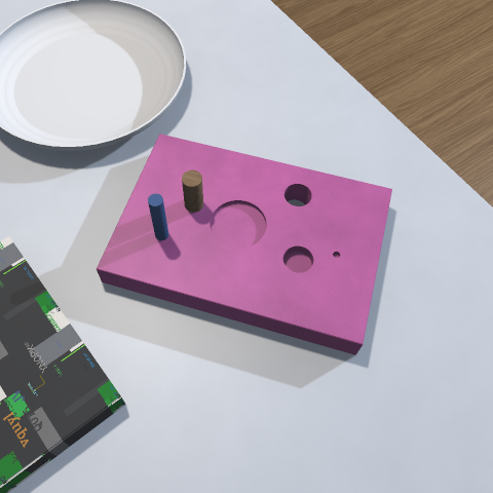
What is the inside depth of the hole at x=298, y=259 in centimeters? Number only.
0.8
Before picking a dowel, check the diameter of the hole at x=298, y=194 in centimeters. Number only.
2.0
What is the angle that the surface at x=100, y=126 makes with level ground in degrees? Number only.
0
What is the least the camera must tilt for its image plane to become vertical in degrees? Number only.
60
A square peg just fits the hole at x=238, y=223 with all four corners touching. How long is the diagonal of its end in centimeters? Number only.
4.0
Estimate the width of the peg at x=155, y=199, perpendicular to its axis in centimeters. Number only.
1.0
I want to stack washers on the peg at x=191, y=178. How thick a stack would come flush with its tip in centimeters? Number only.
3.2
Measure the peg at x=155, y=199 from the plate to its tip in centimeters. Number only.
4.3
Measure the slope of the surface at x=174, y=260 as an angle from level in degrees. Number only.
0
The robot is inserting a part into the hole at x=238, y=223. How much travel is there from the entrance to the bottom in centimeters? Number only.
0.4
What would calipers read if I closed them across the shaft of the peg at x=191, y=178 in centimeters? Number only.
1.4
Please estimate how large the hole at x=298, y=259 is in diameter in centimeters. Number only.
2.1
